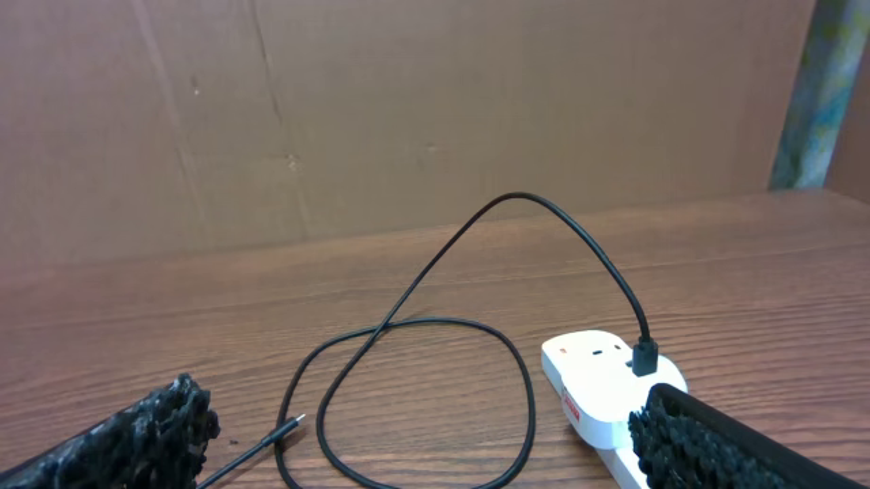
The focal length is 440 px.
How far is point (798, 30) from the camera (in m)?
0.540
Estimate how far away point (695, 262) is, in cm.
47.6
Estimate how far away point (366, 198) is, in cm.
62.5
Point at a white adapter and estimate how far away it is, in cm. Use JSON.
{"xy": [602, 391], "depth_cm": 25.8}
